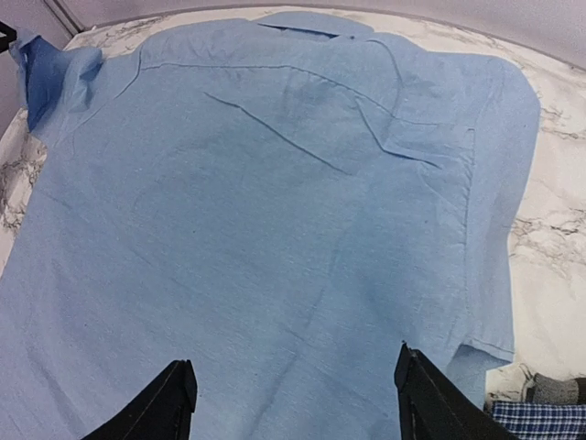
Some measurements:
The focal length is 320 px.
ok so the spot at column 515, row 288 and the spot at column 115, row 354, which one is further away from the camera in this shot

the spot at column 115, row 354

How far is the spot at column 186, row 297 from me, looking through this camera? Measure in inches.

approx. 8.8 inches

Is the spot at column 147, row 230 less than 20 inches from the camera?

yes

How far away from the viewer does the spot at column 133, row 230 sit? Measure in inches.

approx. 10.0 inches

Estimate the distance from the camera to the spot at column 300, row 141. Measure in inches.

approx. 9.4 inches

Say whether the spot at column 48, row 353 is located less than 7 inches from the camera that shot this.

no

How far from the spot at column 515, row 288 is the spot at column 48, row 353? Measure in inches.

approx. 16.2 inches

